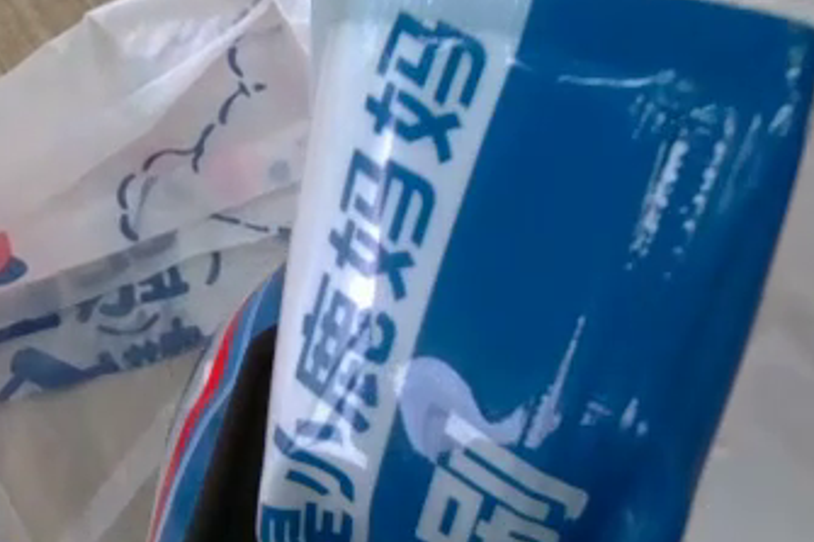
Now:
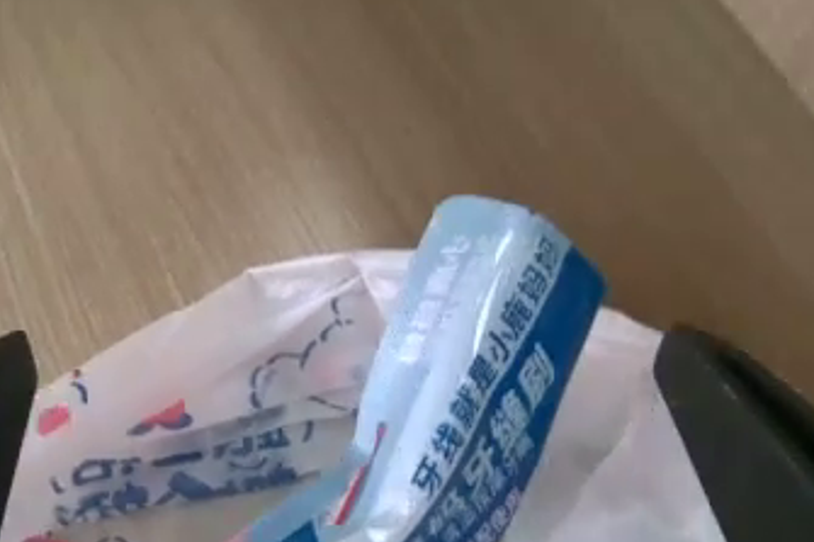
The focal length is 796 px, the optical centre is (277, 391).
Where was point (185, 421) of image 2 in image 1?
[15, 270]
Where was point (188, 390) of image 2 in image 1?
[7, 219]
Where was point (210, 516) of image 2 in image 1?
[84, 407]
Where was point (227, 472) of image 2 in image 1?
[98, 342]
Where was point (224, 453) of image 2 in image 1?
[92, 313]
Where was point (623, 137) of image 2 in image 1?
out of view
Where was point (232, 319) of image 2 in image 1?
[68, 96]
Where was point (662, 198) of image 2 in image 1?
out of view
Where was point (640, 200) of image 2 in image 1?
out of view
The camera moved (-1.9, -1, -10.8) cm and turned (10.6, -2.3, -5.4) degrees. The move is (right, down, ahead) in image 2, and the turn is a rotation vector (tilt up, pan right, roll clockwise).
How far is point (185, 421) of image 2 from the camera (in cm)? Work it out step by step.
In image 1: (15, 270)
Lens distortion: small
With the camera's turn undone = (15, 270) rotated by (-10.6, 2.3, 5.4) degrees = (59, 397)
Parallax in x = 59 - 185 = -126 px
Pixels from centre = 59 - 277 = -218 px
Depth = (focal length × move right - pixels from centre × move ahead) / parallax = (796 × (-1.9) - (-218) × (-10.8)) / (-126) = (-1512.4 - 2354.4) / (-126) = -3866.8 / (-126) = 30.7 cm
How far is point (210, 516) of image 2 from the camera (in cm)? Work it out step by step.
In image 1: (84, 407)
Lens distortion: small
With the camera's turn undone = (84, 407) rotated by (-10.6, 2.3, 5.4) degrees = (107, 538)
Parallax in x = 107 - 210 = -103 px
Pixels from centre = 107 - 277 = -170 px
Depth = (focal length × move right - pixels from centre × move ahead) / parallax = (796 × (-1.9) - (-170) × (-10.8)) / (-103) = (-1512.4 - 1836) / (-103) = -3348.4 / (-103) = 32.5 cm
